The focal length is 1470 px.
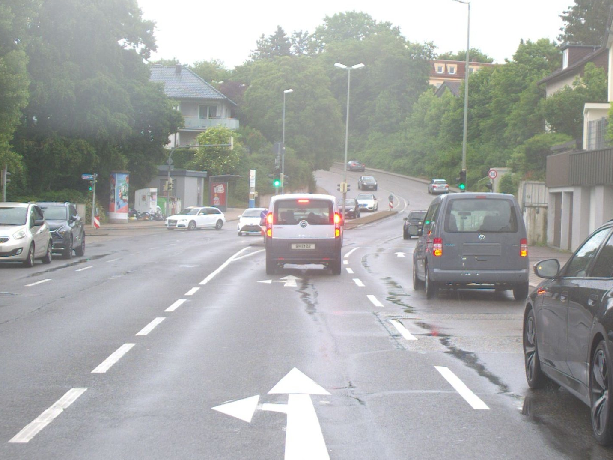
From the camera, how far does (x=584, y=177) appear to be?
50997 millimetres

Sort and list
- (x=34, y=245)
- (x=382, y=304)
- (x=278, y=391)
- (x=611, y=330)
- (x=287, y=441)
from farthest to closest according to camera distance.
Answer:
(x=34, y=245), (x=382, y=304), (x=278, y=391), (x=287, y=441), (x=611, y=330)

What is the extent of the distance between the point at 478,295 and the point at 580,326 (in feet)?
53.0

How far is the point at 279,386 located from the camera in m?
12.4

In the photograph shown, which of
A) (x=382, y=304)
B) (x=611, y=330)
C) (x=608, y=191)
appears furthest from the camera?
(x=608, y=191)

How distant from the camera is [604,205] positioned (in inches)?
1973

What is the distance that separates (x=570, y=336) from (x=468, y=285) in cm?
1665

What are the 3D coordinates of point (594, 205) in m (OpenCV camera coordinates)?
(9.88, -0.83, 50.29)

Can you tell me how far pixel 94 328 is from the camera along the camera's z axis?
59.9 ft

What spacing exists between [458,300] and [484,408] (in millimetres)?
13192

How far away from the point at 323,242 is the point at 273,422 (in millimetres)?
22721

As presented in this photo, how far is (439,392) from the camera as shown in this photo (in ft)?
40.5

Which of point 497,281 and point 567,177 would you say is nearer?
point 497,281

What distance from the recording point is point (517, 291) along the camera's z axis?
81.6 ft

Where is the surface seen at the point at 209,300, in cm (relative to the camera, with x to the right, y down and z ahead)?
(-157, 114, 2381)

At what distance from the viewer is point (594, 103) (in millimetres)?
68312

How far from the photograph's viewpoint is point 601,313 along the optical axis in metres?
8.23

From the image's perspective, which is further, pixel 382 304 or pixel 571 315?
pixel 382 304

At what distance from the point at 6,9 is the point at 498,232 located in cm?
2803

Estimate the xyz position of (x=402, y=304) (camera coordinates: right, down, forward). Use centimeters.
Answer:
(151, 118, 2324)

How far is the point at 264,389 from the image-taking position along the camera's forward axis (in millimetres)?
12289

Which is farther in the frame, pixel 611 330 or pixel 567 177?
pixel 567 177

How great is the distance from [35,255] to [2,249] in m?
0.82
